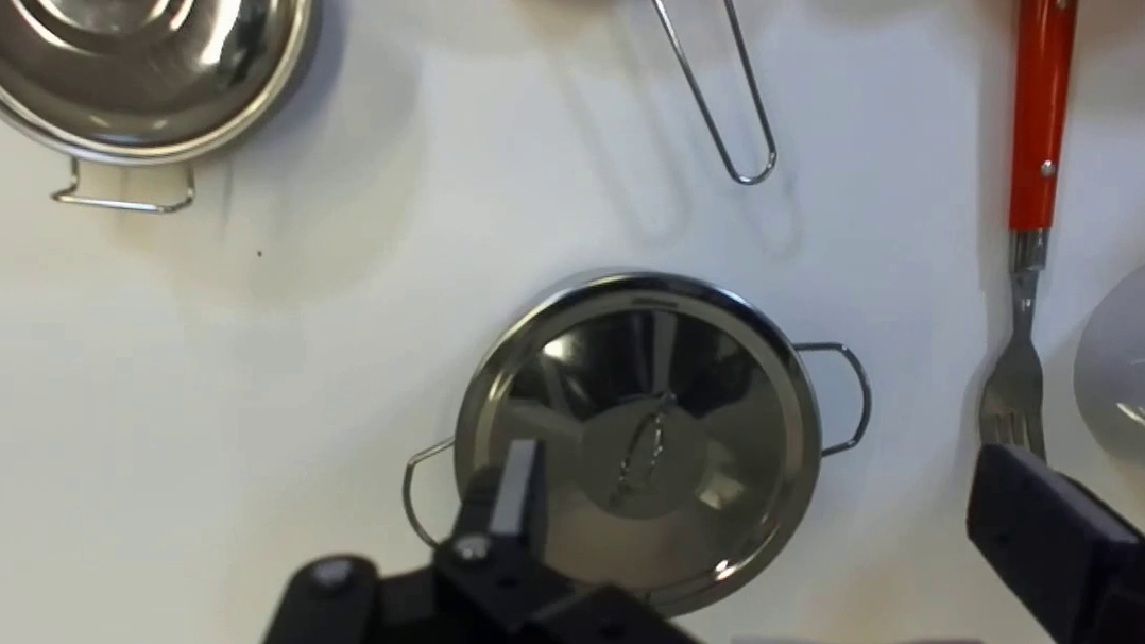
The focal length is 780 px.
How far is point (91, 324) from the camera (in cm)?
25.8
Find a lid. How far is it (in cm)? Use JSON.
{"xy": [587, 368], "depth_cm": 21.9}
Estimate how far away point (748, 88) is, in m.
0.251
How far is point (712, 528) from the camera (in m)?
0.227
